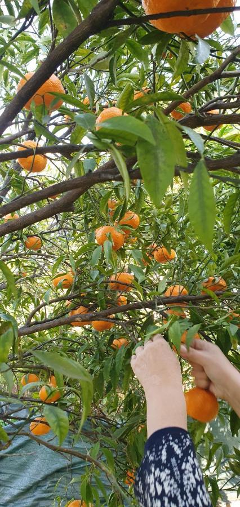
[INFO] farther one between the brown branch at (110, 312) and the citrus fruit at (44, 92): the brown branch
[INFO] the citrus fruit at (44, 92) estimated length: 2.9 inches
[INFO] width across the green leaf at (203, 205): 1.1 inches
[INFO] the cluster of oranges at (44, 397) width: 3.5 inches
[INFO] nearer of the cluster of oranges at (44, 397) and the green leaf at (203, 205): the green leaf
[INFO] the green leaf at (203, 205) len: 3.8 inches
